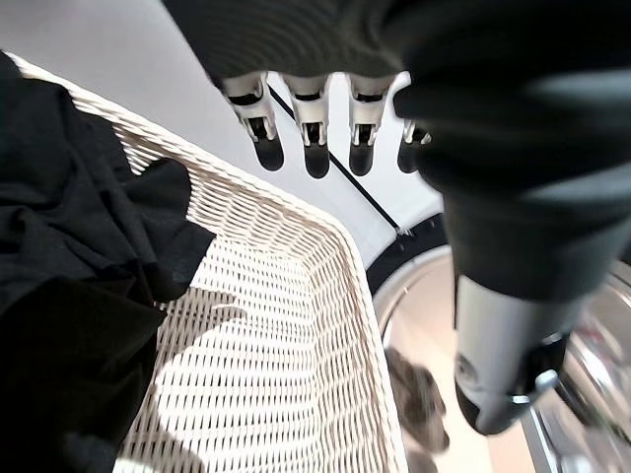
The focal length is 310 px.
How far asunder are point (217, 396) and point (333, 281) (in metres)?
0.16

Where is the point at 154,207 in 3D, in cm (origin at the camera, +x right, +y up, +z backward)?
(-12.7, 3.5, -23.4)

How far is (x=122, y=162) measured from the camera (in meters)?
0.21

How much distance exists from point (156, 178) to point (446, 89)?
23.0cm

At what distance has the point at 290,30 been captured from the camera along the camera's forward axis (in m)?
0.07

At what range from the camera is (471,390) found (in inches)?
3.34

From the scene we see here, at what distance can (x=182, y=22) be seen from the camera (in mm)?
70

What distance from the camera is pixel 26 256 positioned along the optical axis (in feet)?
0.48

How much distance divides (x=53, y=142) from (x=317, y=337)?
25.8 centimetres

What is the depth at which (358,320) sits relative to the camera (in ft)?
1.00

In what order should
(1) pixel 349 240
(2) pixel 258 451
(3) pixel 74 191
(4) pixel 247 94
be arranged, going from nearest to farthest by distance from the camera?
1. (4) pixel 247 94
2. (3) pixel 74 191
3. (2) pixel 258 451
4. (1) pixel 349 240

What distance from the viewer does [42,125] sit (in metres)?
0.16

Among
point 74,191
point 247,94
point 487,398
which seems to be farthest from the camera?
point 74,191

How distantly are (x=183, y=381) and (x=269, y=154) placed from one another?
0.591 ft

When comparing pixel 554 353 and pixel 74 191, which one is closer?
pixel 554 353

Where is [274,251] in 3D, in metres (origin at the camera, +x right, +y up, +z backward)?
(-0.054, 0.003, -0.349)

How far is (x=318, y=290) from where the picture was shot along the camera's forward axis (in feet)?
1.14

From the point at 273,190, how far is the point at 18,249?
0.601 feet

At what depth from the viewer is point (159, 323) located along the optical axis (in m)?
0.18

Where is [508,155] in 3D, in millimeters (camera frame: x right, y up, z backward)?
(30, 16, -50)

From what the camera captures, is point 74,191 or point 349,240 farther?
point 349,240

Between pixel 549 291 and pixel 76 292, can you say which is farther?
pixel 76 292

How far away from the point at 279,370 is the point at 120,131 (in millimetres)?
230
